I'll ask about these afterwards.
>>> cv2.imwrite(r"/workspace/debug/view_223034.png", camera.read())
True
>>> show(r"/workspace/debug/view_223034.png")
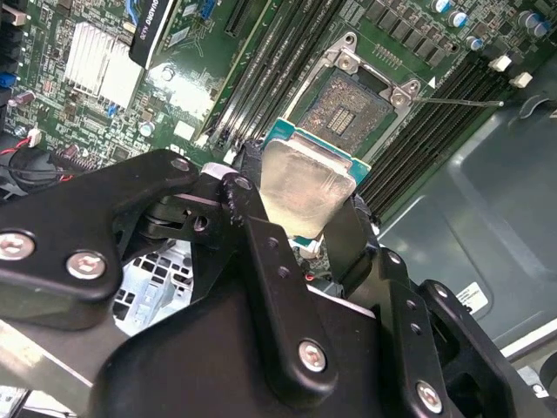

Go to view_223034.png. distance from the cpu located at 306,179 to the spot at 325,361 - 9 cm.
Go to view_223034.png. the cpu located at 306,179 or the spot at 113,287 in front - The spot at 113,287.
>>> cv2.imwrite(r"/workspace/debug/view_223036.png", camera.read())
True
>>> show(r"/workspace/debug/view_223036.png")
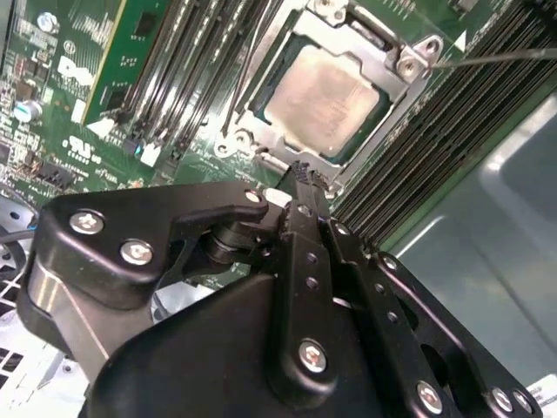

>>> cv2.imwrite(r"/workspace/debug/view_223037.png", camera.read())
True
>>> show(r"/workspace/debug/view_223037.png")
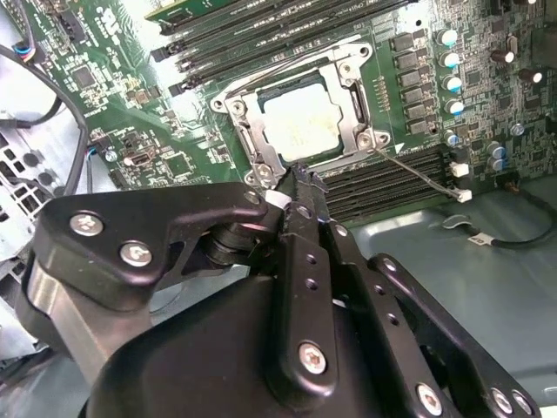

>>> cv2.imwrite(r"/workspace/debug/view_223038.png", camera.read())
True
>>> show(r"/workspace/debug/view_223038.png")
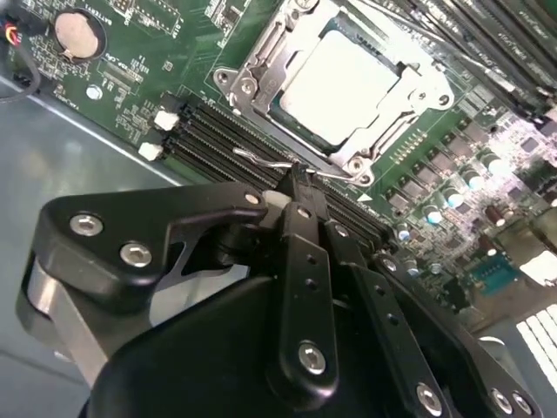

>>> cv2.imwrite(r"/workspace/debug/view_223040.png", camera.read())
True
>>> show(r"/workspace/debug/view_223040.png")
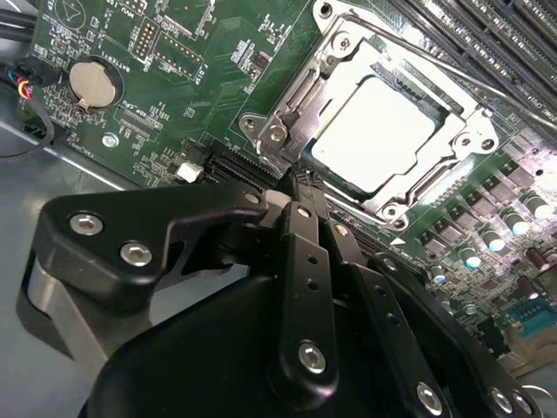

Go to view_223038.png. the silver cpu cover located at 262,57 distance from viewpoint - 16 cm.
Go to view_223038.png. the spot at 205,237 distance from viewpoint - 11 cm.
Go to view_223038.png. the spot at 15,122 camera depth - 16 cm.
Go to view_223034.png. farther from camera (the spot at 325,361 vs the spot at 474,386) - The spot at 474,386.
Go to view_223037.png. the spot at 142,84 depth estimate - 22 cm.
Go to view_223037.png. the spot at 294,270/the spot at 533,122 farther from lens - The spot at 533,122.
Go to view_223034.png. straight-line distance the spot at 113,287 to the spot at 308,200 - 10 cm.
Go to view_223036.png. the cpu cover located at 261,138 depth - 17 cm.
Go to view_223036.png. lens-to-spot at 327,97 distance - 16 cm.
